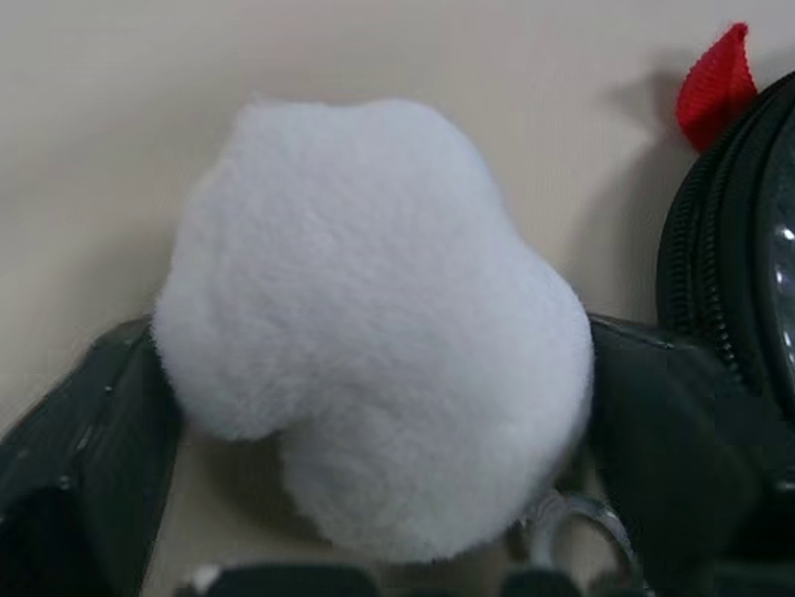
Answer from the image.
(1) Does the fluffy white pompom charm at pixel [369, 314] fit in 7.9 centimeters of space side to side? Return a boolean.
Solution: true
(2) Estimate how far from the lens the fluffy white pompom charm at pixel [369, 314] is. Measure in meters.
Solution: 0.069
